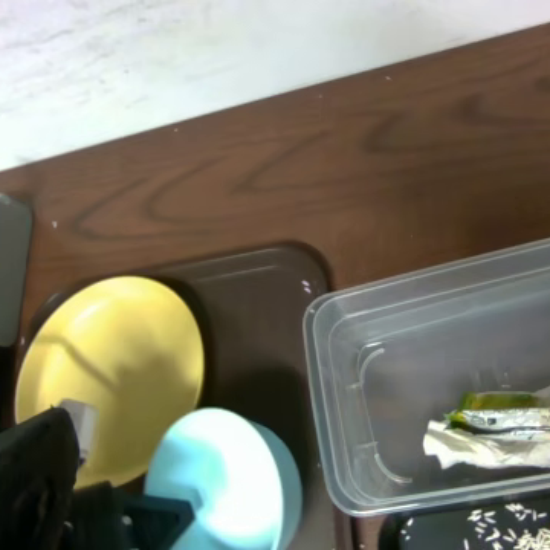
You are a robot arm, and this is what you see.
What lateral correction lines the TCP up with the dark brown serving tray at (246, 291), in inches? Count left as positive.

+2.5

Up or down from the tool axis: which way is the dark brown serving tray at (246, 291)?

down

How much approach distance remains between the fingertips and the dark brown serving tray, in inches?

13.0

